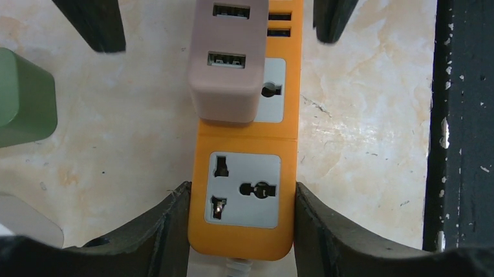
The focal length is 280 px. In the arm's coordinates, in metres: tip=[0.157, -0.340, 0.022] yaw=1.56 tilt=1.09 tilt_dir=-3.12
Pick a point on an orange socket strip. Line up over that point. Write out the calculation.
Orange socket strip: pixel (265, 137)
Going straight down, the gripper lands at: (242, 189)
Gap right in the picture ≈ 0.013 m
Gap up in the picture ≈ 0.023 m
Picture right, in the arm's axes = (cos(yaw), sin(yaw)) = (cos(1.56), sin(1.56)) = (0.011, 1.000)
Picture up, in the arm's axes = (-sin(yaw), cos(yaw)) = (-1.000, 0.011)
Move = gap right * picture right + gap up * picture up = 0.013 * (0.011, 1.000) + 0.023 * (-1.000, 0.011) = (-0.023, 0.013) m
New position = tip + move = (0.157, -0.340) + (-0.023, 0.013) = (0.134, -0.327) m
Distance to move = sqrt((-0.023)^2 + 0.013^2) = 0.026 m
Lined up to begin with (within 0.02 m)? 0.026 >= 0.02, so no
